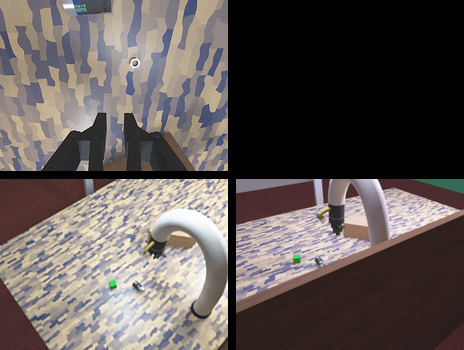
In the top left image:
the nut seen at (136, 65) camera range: 20.4 cm
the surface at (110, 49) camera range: 19.8 cm
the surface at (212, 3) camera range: 17.6 cm
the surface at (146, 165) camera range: 24.4 cm
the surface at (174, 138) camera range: 27.9 cm
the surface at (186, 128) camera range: 26.8 cm
